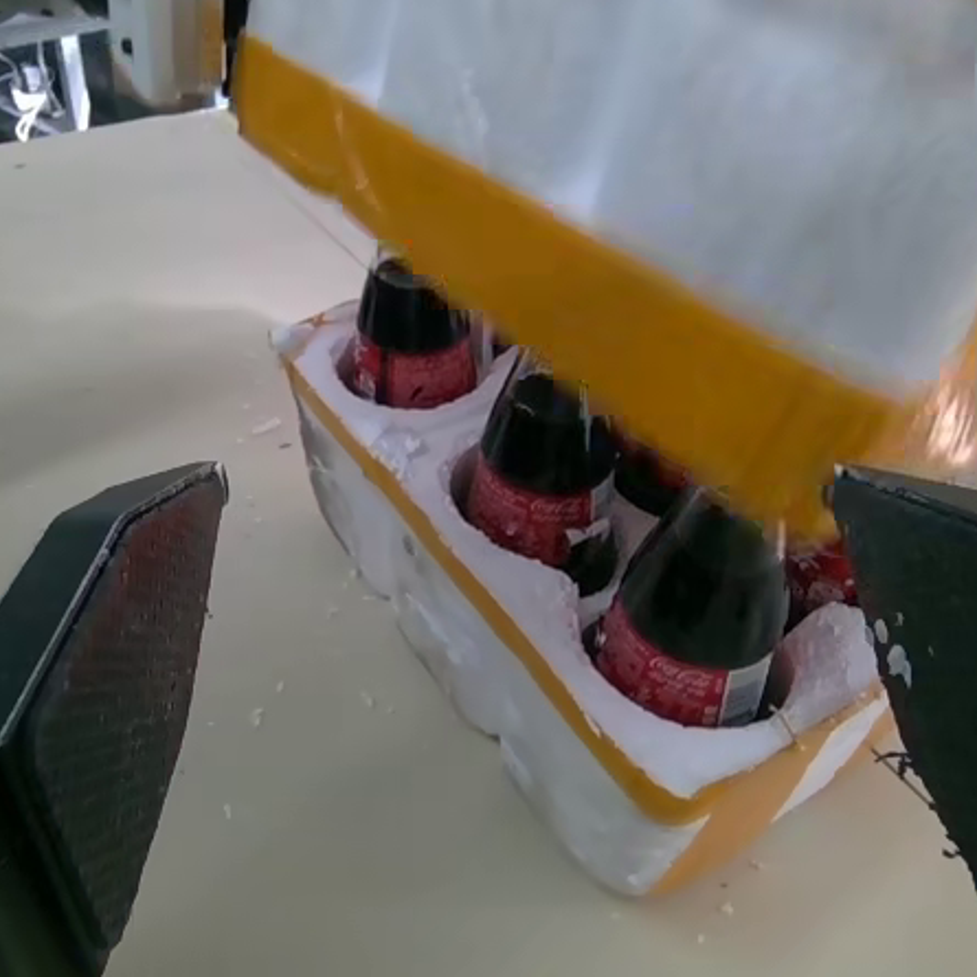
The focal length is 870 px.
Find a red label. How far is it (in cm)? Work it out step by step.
Pixel: (699, 697)
Opposite edges: (602, 646), (759, 703)
Span in the image = sqrt((759 - 602)**2 + (703 - 646)**2) = 167 px
Real span ~ 4.6 cm
Distance = focal length * real span / span in the image = 870 * 4.6 / 167 = 24.0 cm
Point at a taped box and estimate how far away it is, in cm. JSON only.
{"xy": [655, 802], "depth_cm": 22.9}
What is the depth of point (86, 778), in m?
0.064
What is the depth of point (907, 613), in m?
0.084
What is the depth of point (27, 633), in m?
0.064
